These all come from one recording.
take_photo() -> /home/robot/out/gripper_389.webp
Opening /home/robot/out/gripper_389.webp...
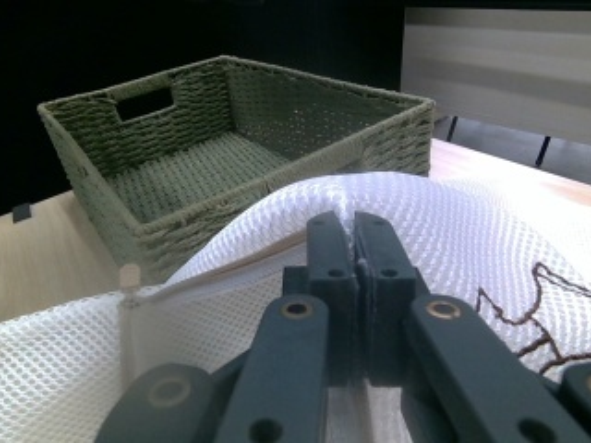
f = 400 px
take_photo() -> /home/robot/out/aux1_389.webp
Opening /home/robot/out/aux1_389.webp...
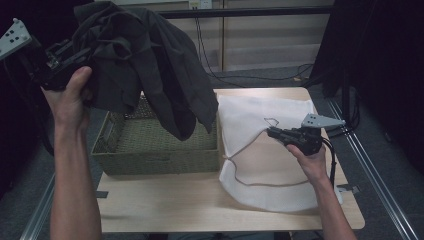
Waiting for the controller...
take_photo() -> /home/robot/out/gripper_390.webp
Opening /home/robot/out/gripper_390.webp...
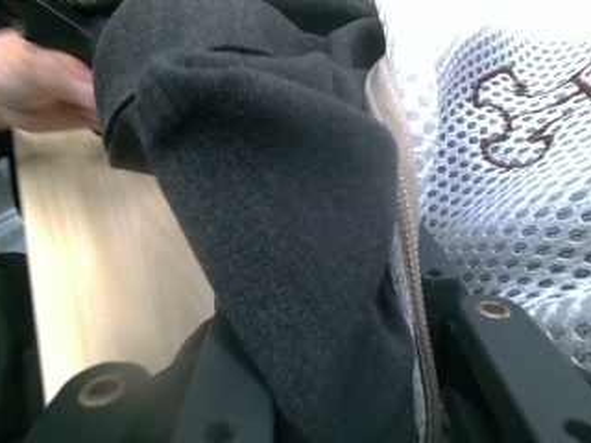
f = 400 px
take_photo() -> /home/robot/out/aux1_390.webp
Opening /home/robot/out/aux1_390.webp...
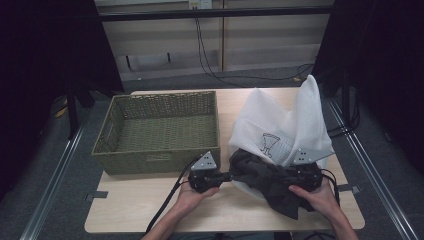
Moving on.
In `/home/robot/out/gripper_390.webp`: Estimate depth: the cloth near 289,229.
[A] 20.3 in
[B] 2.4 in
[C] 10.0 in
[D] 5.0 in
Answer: [B]
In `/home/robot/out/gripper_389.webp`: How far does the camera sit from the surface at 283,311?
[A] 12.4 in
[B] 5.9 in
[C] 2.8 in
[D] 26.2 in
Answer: [C]
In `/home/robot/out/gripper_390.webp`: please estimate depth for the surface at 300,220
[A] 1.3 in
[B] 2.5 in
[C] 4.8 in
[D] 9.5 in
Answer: [B]
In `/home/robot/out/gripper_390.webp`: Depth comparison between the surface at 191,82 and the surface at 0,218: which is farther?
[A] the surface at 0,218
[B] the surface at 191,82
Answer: [A]
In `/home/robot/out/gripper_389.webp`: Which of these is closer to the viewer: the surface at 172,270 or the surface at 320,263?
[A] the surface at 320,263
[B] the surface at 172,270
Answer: [A]
